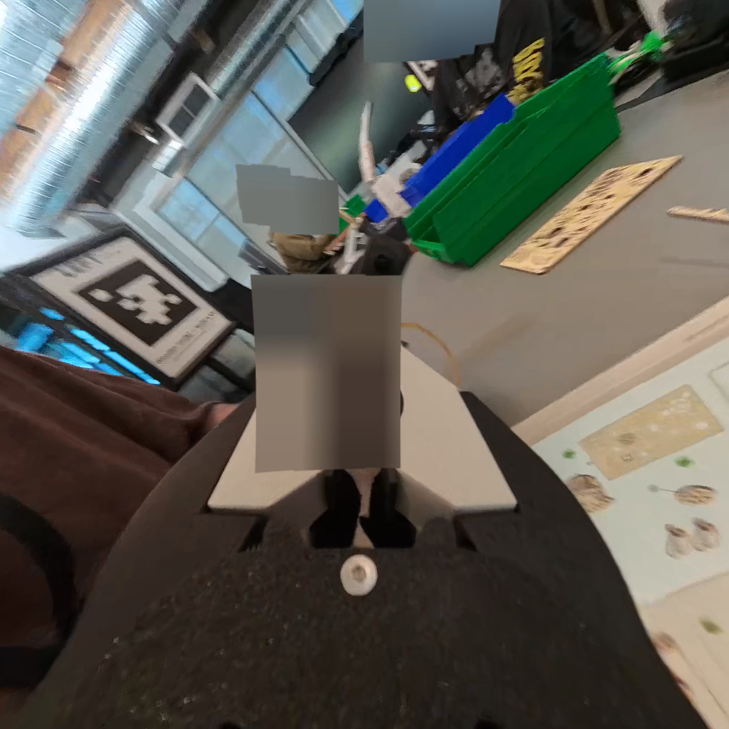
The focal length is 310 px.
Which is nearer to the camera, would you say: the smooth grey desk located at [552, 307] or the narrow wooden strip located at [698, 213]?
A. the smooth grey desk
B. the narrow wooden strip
B
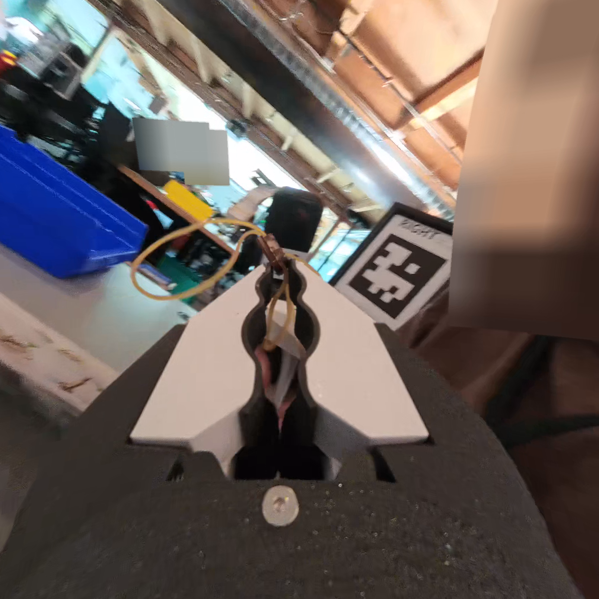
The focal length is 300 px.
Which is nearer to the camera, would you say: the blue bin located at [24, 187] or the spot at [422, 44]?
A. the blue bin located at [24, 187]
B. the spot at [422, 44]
A
